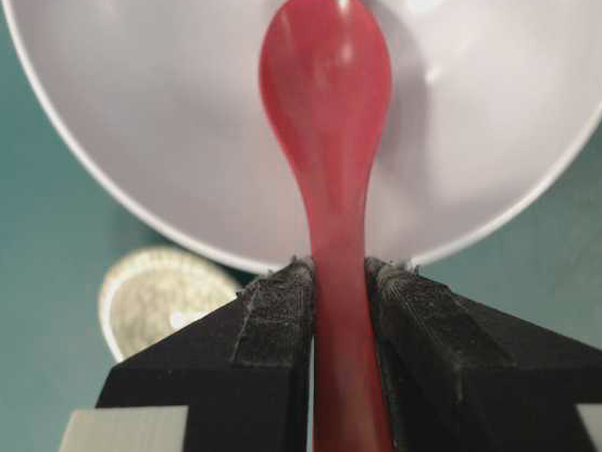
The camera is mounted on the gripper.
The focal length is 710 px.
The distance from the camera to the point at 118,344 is 27.2 centimetres.
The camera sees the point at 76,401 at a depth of 33.2 centimetres.
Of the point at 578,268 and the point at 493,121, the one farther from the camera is the point at 578,268.
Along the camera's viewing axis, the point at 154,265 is 26.1 centimetres out.
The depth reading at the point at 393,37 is 21.3 centimetres.
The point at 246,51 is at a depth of 22.0 centimetres.
